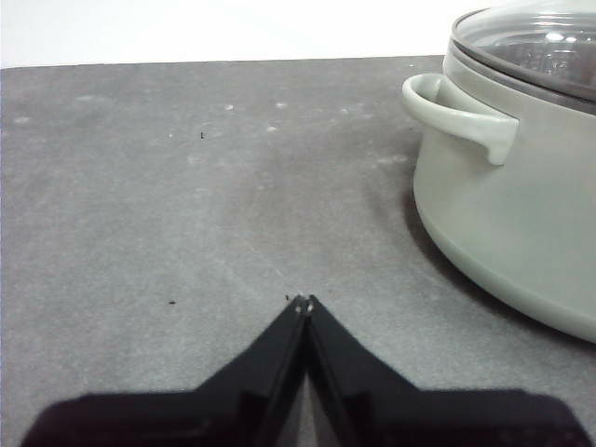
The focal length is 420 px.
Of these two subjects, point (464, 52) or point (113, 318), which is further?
point (113, 318)

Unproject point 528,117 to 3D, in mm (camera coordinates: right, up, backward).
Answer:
(102, 49, -194)

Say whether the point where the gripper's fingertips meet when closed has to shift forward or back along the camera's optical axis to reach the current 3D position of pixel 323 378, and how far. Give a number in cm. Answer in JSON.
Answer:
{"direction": "back", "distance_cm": 4.3}

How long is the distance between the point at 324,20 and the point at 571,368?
62.9cm

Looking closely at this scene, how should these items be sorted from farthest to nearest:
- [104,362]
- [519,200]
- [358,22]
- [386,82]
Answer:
1. [358,22]
2. [386,82]
3. [104,362]
4. [519,200]

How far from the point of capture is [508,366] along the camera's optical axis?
23.3 centimetres

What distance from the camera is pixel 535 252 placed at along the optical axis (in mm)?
214

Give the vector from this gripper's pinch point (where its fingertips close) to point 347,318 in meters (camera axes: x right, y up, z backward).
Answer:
(0.026, -0.031, -0.127)

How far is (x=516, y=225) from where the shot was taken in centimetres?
21.7

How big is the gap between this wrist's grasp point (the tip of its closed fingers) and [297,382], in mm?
25

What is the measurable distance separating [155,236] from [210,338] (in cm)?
11.1

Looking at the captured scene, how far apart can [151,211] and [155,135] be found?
151mm

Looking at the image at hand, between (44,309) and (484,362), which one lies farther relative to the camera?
(44,309)

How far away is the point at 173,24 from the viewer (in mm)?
670

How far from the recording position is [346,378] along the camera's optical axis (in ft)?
0.269

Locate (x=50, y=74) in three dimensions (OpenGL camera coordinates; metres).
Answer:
(-0.381, 0.225, -0.636)

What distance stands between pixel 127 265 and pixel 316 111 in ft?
1.050

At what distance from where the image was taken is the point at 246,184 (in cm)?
38.3

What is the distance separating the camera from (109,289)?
276 mm

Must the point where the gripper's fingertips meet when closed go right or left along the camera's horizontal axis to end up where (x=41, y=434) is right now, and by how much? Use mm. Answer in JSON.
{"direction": "left", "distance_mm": 32}

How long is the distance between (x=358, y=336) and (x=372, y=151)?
0.794 ft

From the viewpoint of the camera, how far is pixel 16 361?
0.231 m

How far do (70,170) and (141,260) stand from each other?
16.2 centimetres

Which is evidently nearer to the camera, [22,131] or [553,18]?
[553,18]

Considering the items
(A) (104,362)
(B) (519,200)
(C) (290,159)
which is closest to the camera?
(B) (519,200)

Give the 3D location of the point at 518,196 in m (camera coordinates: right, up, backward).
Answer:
(0.105, 0.014, -0.210)

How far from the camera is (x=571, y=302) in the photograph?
210 millimetres
